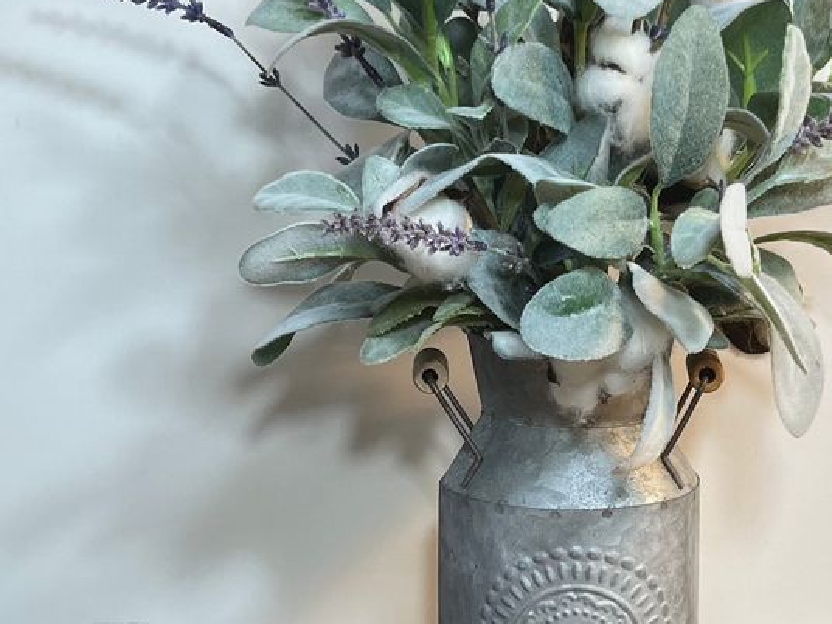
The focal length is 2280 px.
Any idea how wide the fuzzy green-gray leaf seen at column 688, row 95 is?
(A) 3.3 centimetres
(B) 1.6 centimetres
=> (A)
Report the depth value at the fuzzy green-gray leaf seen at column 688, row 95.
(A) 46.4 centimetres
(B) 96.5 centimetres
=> (B)
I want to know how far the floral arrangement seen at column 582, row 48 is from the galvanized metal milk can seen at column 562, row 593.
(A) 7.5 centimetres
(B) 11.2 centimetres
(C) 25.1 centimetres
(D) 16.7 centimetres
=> (C)
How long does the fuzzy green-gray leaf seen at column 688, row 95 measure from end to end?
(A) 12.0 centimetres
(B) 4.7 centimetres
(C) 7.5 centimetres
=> (C)
